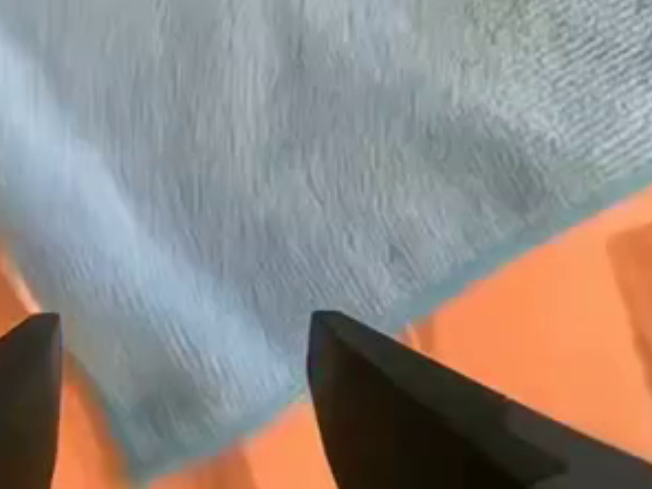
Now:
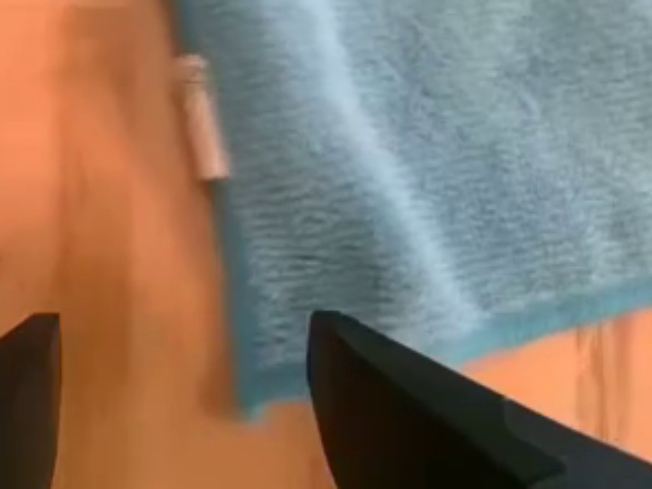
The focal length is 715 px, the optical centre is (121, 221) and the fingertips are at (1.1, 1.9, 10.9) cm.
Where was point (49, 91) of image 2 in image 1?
out of view
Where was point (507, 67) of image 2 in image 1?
[265, 154]
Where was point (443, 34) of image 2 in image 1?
[203, 148]
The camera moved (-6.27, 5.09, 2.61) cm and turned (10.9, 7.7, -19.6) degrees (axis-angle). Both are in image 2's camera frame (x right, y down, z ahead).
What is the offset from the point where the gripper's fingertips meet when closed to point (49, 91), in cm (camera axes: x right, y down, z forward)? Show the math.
Same point in image 1: out of view, so can't triangulate
Depth by eye ≈ 12.4 cm
Right of the camera = (x - centre x) * depth / focal length = (49 - 121) * 12.4 / 715 = -1.2 cm
Down from the camera = (y - centre y) * depth / focal length = (91 - 221) * 12.4 / 715 = -2.3 cm
From the fingertips = (right, down, depth) - fingertips = (-1.2, -2.3, 12.4) - (1.1, 1.9, 10.9) = (-2.3, -4.2, 1.5) cm
Is that point where the fingertips would close? no
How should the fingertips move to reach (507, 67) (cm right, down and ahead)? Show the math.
Same point in image 1: (265, 154)
Lens distortion: small
Without the rotation = (265, 154) rotated by (-10.9, -7.7, 19.6) degrees = (160, 323)
Shift in x = 160 - 507 = -347 px
Pixels from centre = 160 - 121 = 39 px
Depth = (focal length * move right - pixels from centre * move ahead) / shift = (715 * (-6.27) - 39 * 2.61) / (-347) = (-4483.05 - 101.79) / (-347) = -4584.84 / (-347) = 13.2 cm
Right of the camera = (x - centre x) * depth / focal length = (507 - 121) * 13.2 / 715 = 7.1 cm
Down from the camera = (y - centre y) * depth / focal length = (67 - 221) * 13.2 / 715 = -2.8 cm
From the fingertips = (right, down, depth) - fingertips = (7.1, -2.8, 13.2) - (1.1, 1.9, 10.9) = (6.0, -4.7, 2.3) cm
Is that point where the fingertips would close? no
